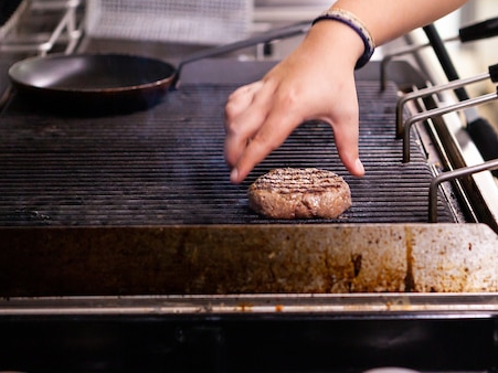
Operator: In this image, which is closer: the grilled burger patty or the black frying pan at (112, 77)?
A) the black frying pan
B) the grilled burger patty
Robot: B
Operator: distance camera the beaded bracelet at (356, 28)
A) 34 centimetres
B) 69 centimetres
C) 141 centimetres
Robot: C
Operator: How far is the surface at (324, 273) from where the picture was taken?
A) 135 centimetres
B) 88 centimetres
Robot: A
Operator: For this image, is the surface at (298, 215) less than 200 centimetres away from the camera?
A) No
B) Yes
Robot: B
Operator: How much distance separates the camera from the surface at (328, 193)?
A) 72 centimetres
B) 146 centimetres
Robot: B
